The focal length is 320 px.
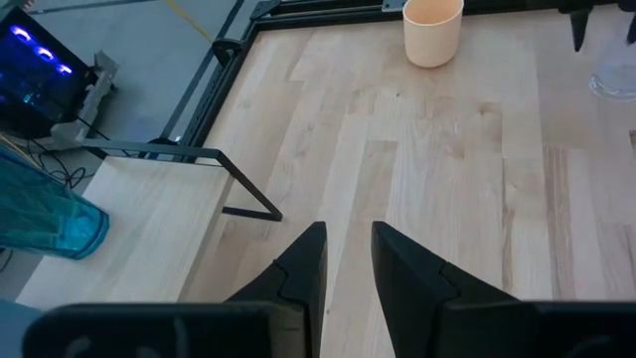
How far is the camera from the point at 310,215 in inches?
18.15

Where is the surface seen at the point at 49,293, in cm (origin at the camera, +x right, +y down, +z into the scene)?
(-27.9, 11.6, 32.8)

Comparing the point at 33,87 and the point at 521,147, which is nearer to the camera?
the point at 521,147

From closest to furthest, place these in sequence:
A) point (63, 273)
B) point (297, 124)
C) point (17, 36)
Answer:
point (63, 273) → point (297, 124) → point (17, 36)

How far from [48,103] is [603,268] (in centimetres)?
258.5

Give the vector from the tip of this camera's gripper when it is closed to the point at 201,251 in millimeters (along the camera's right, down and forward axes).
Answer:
(-126, 49, 203)

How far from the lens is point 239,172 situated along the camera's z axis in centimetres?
35.3

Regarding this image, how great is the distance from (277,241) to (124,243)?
0.619 feet

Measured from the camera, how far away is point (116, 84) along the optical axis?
237.8 centimetres

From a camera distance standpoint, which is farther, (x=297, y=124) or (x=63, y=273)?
(x=297, y=124)

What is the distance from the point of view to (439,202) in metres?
0.421

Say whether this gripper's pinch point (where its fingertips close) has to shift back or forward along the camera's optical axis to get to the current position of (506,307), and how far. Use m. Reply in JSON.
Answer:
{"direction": "back", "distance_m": 0.069}

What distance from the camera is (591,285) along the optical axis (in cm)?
33.3

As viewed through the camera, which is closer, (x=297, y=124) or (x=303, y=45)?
(x=297, y=124)

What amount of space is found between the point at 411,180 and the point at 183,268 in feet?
1.004

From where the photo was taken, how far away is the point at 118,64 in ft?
8.237

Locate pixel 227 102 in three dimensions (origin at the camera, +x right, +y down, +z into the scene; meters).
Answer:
(-0.183, -0.155, 0.632)

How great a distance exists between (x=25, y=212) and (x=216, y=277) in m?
0.232

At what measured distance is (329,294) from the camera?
399mm

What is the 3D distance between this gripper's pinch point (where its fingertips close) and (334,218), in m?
0.342

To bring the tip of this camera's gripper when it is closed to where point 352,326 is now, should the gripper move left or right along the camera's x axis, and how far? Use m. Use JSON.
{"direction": "right", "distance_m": 0.027}

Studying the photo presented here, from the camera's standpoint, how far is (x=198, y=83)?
2.134m

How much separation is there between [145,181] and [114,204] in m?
0.043

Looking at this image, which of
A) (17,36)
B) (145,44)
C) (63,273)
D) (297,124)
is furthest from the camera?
(145,44)

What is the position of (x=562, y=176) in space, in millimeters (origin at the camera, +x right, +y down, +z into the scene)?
(302, -6, 396)

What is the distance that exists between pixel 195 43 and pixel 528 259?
259.1 centimetres

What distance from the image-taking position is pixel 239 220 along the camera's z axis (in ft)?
1.601
